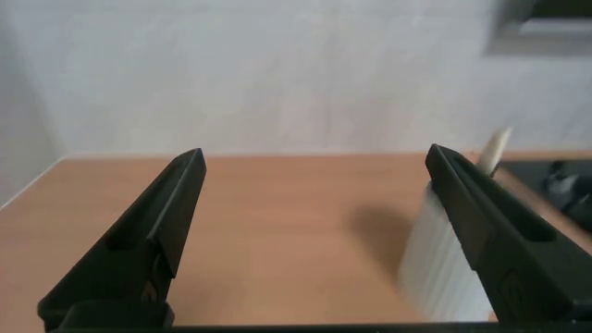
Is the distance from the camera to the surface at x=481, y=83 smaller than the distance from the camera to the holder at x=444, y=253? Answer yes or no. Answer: no
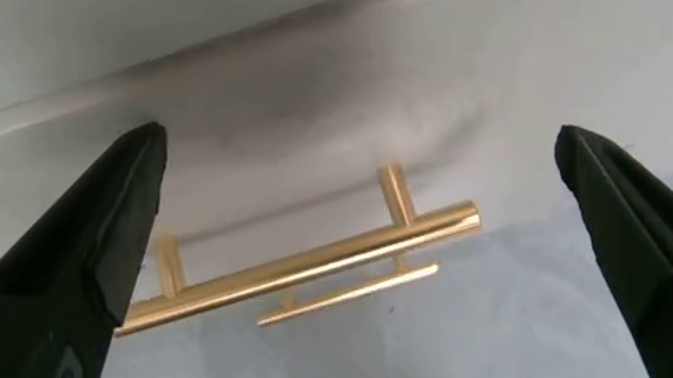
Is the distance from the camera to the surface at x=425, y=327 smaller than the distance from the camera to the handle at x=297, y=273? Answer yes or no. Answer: no
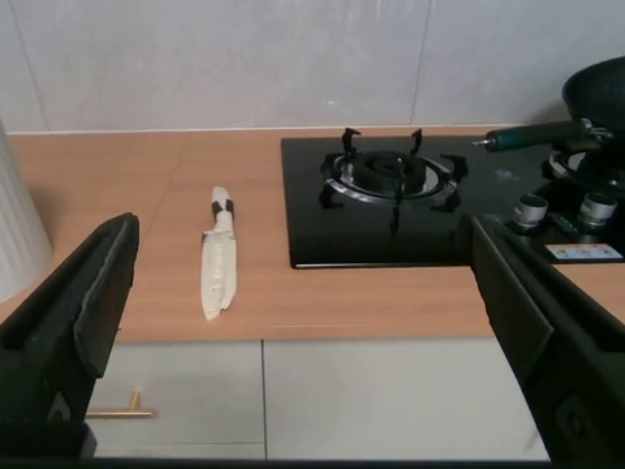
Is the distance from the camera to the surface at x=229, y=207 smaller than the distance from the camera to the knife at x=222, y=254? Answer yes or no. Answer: no
